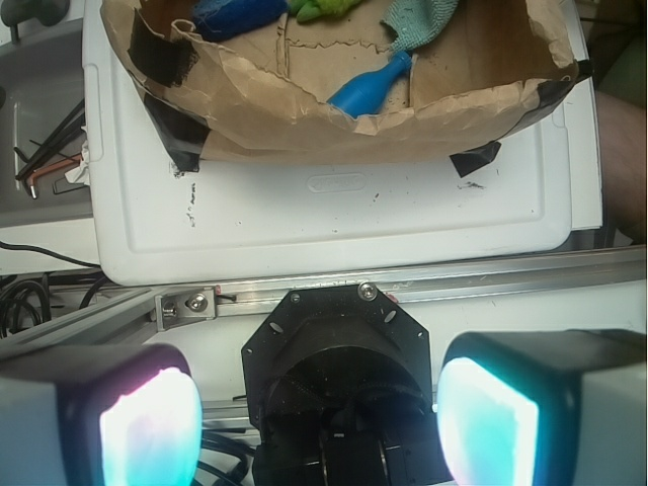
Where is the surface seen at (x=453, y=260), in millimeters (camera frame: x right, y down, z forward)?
(129, 12, 293)

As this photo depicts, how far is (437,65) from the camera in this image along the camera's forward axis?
11.42 inches

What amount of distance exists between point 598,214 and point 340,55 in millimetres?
284

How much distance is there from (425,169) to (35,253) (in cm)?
35.6

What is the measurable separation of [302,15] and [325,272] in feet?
0.739

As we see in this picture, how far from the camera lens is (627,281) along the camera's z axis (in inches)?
11.88

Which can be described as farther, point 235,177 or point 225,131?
point 235,177

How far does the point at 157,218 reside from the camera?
10.77 inches

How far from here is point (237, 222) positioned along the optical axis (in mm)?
277

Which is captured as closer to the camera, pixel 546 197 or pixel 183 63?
pixel 183 63

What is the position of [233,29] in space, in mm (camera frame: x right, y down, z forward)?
(-65, -189, 280)

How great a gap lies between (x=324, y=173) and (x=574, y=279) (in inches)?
10.11

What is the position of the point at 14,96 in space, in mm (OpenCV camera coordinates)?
(-306, -157, 313)

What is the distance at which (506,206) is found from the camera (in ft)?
0.948

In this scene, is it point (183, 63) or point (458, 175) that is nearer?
point (183, 63)

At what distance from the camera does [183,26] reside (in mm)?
149

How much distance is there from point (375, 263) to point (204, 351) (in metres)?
0.173

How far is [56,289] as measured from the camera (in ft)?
0.960

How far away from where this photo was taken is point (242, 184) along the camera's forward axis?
0.276 meters

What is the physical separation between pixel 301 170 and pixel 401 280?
5.05 inches

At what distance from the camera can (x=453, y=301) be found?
1.000 feet
